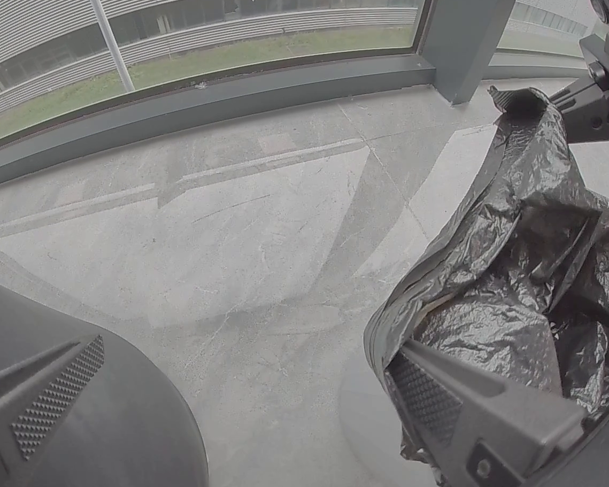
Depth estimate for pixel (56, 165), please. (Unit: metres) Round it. about 0.38 metres
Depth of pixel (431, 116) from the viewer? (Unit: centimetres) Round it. about 54 centimetres
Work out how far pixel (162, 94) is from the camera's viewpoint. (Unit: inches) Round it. about 17 inches
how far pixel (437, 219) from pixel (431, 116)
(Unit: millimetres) about 257 millimetres
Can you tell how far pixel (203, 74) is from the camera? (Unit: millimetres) about 440 millimetres
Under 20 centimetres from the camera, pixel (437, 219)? no
